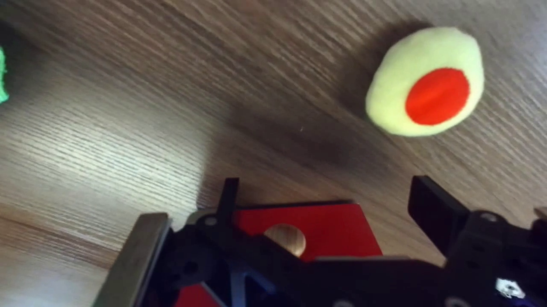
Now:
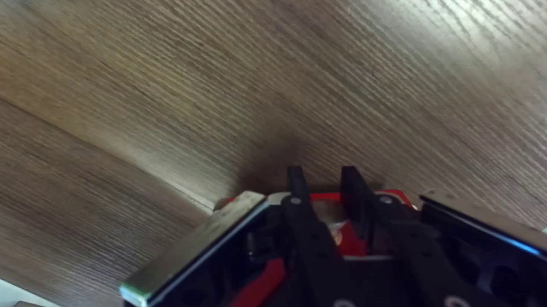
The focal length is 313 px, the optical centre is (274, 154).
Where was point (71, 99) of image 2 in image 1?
[32, 202]
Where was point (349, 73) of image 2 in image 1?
[300, 174]
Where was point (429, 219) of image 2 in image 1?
on the gripper
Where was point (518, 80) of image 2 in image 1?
[449, 174]
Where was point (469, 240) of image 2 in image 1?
on the gripper
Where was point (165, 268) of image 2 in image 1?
on the gripper
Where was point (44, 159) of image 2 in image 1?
[14, 246]
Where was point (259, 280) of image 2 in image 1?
on the gripper
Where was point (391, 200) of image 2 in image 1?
on the gripper
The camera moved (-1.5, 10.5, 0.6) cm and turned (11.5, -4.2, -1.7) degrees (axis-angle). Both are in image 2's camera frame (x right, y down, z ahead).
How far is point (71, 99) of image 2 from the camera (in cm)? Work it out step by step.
In image 1: (32, 202)
Lens distortion: small
With the camera's turn undone = (32, 202) rotated by (-11.5, 4.2, 1.7) degrees = (54, 258)
Shift in y = 258 − 99 = 159 px
Pixels from centre = 258 − 154 = 104 px
Depth = (focal length × move down − pixels from centre × move ahead) ÷ shift = (313 × 10.5 − 104 × 0.6) ÷ 159 = (3286.5 − 62.4) ÷ 159 = 3224.1 ÷ 159 = 20.3 cm
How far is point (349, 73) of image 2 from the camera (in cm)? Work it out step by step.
In image 1: (300, 174)
Lens distortion: small
With the camera's turn undone = (300, 174) rotated by (-11.5, 4.2, 1.7) degrees = (323, 240)
Shift in y = 240 − 73 = 167 px
Pixels from centre = 240 − 154 = 86 px
Depth = (focal length × move down − pixels from centre × move ahead) ÷ shift = (313 × 10.5 − 86 × 0.6) ÷ 167 = (3286.5 − 51.6) ÷ 167 = 3234.9 ÷ 167 = 19.4 cm
